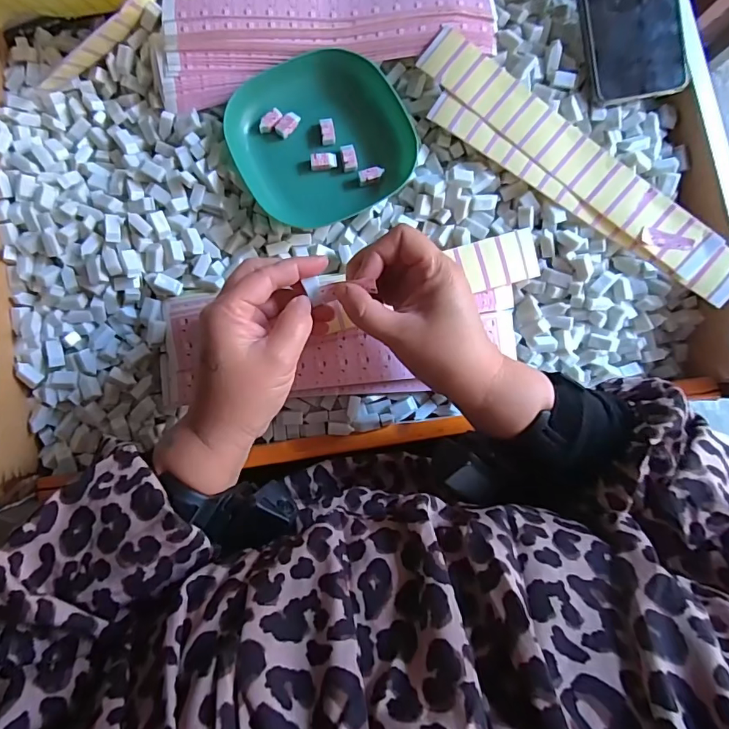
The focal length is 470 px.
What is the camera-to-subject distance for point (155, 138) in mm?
351

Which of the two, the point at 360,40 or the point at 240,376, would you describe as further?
the point at 360,40

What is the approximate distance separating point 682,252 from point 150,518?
0.41 m

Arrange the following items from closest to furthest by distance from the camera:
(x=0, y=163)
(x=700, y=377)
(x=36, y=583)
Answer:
(x=36, y=583) < (x=0, y=163) < (x=700, y=377)

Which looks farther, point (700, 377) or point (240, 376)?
point (700, 377)

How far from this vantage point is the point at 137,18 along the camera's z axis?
1.081 ft

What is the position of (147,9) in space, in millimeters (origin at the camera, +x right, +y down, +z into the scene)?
(-173, -283, 330)

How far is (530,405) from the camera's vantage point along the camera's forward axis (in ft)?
0.96

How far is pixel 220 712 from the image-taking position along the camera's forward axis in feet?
0.60

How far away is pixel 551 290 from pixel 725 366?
15.4 cm

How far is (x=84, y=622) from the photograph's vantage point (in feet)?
0.79

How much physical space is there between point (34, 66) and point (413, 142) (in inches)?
12.81

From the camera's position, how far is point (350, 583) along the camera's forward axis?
235mm

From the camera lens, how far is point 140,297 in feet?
1.12

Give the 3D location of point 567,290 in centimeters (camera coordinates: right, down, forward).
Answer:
(16.0, -6.2, 38.5)

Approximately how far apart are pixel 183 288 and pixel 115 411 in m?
0.11

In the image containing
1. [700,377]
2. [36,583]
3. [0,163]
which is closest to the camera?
[36,583]

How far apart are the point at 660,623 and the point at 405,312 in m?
0.18

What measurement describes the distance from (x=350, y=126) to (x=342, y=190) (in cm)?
5.5

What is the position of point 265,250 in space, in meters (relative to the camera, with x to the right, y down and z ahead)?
(-0.083, -0.095, 0.369)

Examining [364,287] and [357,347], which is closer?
[364,287]

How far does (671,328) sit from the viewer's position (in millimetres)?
419

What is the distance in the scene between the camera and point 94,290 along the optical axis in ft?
1.09
